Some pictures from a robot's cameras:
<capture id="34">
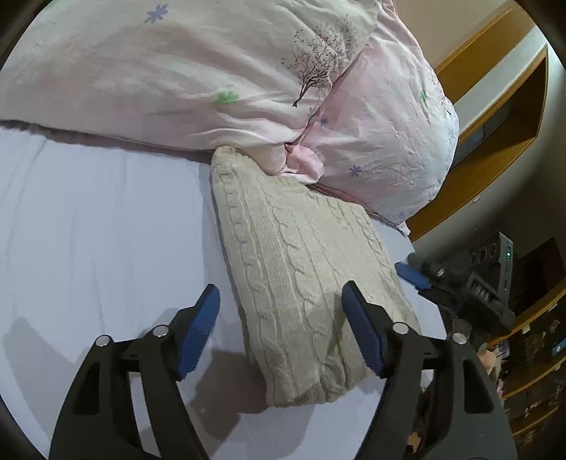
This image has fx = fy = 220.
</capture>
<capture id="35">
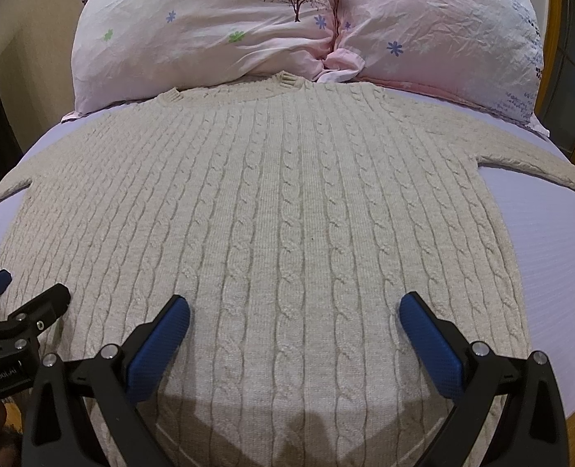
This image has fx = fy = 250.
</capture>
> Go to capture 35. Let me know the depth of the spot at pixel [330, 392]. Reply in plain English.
0.098 m.
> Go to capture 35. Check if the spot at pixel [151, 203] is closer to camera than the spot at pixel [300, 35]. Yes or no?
Yes.
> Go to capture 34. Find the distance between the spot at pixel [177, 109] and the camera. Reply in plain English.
Roughly 0.171 m from the viewpoint.
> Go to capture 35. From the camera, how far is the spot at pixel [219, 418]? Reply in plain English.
0.091 m.
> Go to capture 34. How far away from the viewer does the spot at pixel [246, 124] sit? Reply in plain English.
About 0.220 m from the camera.
